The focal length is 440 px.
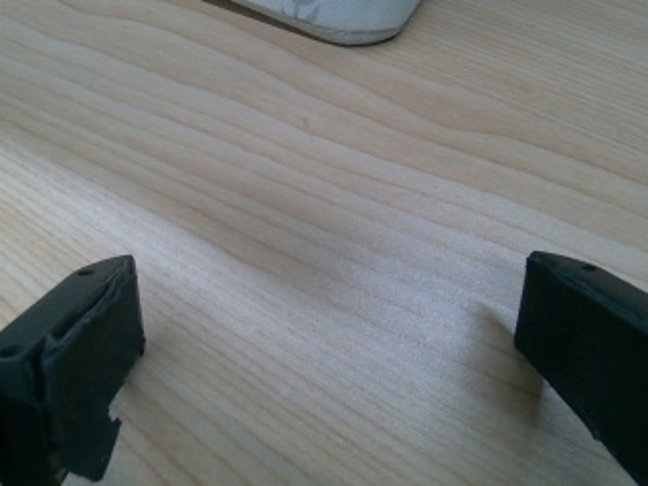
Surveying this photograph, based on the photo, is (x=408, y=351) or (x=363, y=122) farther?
(x=363, y=122)

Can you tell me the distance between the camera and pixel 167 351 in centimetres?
9.7

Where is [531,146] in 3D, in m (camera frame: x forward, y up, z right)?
(0.132, 0.028, 0.060)

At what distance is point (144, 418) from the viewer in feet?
0.296

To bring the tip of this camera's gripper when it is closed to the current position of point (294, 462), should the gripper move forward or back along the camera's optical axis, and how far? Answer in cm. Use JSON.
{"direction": "back", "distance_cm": 2.4}

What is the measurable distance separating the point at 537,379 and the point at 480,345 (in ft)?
0.044

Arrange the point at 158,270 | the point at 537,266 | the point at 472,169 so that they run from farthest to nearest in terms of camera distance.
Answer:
1. the point at 472,169
2. the point at 158,270
3. the point at 537,266

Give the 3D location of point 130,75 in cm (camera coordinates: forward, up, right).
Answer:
(13.6, 5.3, -6.2)

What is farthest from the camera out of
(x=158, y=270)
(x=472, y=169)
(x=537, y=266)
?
(x=472, y=169)

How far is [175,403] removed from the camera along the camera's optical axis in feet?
0.301

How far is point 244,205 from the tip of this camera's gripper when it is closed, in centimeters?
2.8

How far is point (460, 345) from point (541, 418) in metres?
0.021

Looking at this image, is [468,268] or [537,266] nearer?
[537,266]

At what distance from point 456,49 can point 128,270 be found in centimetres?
12.7

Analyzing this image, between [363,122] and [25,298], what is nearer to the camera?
[25,298]

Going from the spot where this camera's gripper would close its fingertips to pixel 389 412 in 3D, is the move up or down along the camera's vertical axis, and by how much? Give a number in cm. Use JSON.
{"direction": "down", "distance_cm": 2.9}

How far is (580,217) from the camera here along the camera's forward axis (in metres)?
0.121

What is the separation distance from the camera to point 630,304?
0.067 metres

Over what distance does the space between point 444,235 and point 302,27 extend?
0.277 feet

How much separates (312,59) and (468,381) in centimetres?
10.7

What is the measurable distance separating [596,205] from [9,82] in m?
0.178

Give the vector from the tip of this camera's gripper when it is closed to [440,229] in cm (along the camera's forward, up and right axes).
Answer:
(0.4, 1.0, 2.9)

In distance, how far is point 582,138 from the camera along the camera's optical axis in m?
0.134

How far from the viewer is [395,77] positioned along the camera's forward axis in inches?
5.58

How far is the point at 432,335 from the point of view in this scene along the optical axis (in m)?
0.103

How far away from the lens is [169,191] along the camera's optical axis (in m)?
0.117

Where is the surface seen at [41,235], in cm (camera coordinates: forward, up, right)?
(10.8, 0.2, -7.3)
